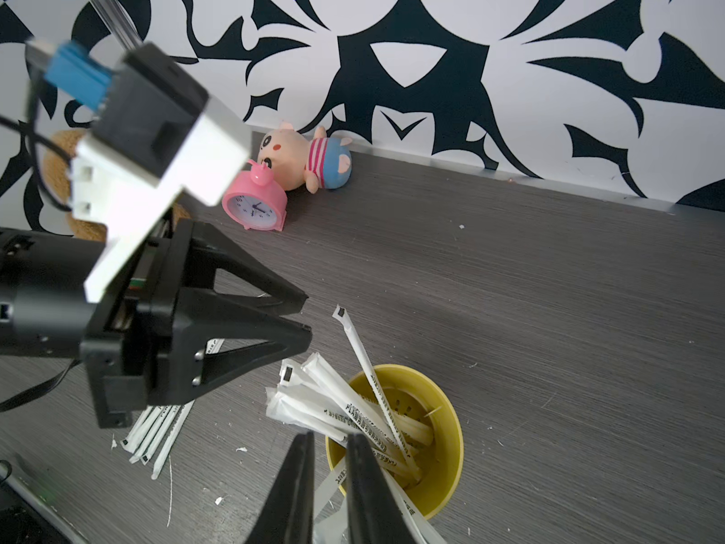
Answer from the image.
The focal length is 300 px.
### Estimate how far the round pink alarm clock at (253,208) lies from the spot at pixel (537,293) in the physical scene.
Roughly 45.4 centimetres in a straight line.

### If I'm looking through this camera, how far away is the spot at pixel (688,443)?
About 37.4 centimetres from the camera.

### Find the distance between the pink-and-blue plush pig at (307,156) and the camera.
The depth is 51.7 centimetres.

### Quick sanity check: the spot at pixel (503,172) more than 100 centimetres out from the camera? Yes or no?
No.

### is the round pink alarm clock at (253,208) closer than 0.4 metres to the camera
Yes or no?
No.

